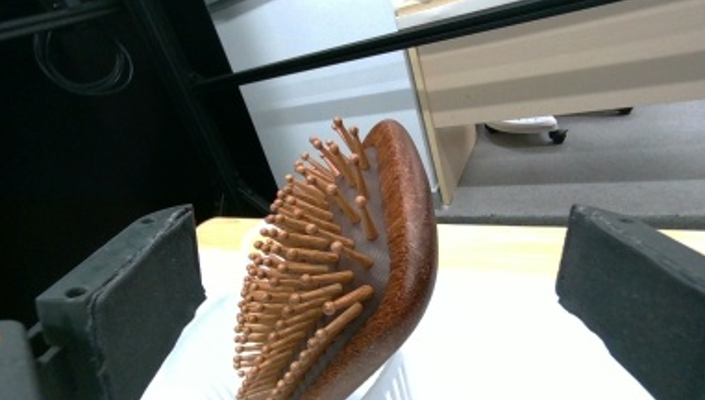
measured depth of the surface at (213, 54) (feet):
4.4
farther target (the surface at (646, 191), the surface at (628, 60)):
surface at (646, 191)
the surface at (494, 65) or the surface at (148, 191) nearer camera:
surface at (494, 65)
the surface at (489, 308) depth value (feet):
1.0
the surface at (628, 60) / the surface at (494, 65) distance (feet):
1.1
the surface at (663, 312) distance from viewpoint (feet):
0.2
